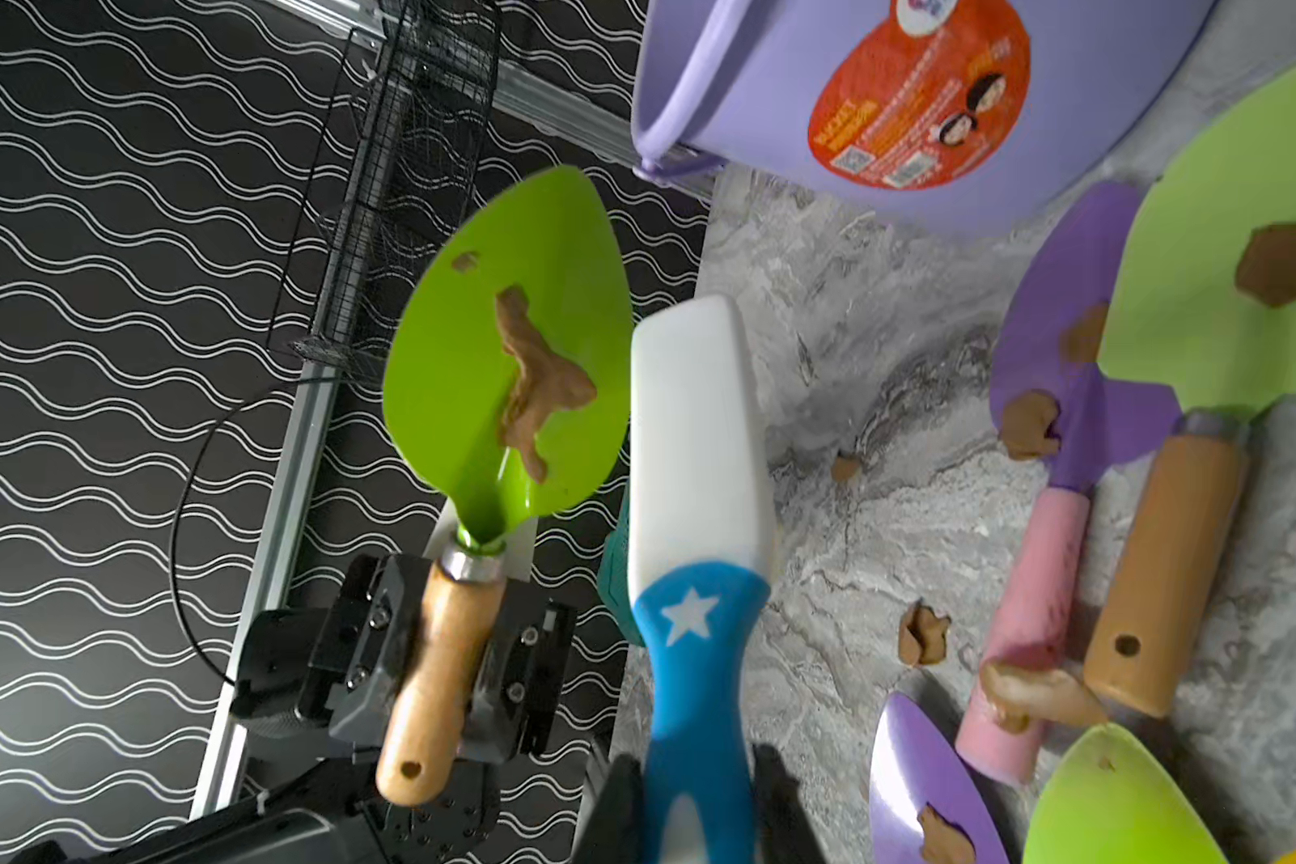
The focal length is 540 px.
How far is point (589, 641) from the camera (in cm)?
71.0
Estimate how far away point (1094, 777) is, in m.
0.178
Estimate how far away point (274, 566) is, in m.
0.555
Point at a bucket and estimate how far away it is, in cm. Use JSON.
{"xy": [933, 109], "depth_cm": 20.3}
